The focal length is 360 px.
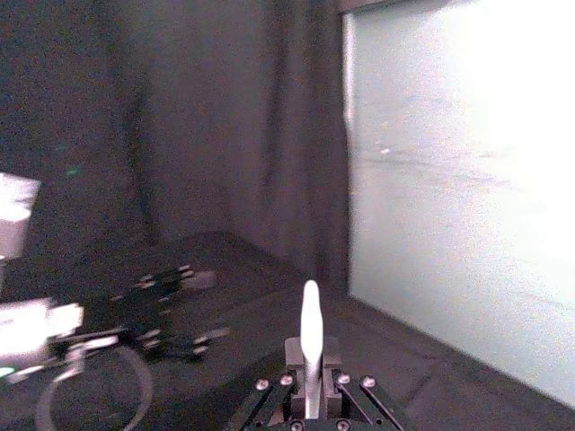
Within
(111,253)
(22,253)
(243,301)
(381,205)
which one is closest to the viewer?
(243,301)

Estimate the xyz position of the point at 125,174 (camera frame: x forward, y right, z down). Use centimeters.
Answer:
(73.1, -33.5, -8.6)

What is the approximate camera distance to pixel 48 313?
310mm

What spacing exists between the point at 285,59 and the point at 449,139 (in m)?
0.39

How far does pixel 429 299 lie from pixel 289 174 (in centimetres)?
43.6

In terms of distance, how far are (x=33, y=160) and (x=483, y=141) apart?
32.28 inches

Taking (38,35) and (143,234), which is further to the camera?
(143,234)

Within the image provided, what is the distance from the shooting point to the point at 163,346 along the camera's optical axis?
0.32m

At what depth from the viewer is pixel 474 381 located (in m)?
0.39

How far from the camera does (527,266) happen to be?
0.63 meters

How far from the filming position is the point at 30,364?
0.30 meters

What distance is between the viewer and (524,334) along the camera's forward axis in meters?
0.66

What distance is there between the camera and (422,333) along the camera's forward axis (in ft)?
1.53

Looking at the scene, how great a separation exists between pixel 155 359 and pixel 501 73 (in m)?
0.67

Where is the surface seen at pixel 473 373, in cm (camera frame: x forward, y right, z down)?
(39.5, 21.1, 17.8)

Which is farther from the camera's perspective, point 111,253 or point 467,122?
point 111,253

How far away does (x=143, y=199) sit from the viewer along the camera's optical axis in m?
0.77

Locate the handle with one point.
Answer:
[310,314]
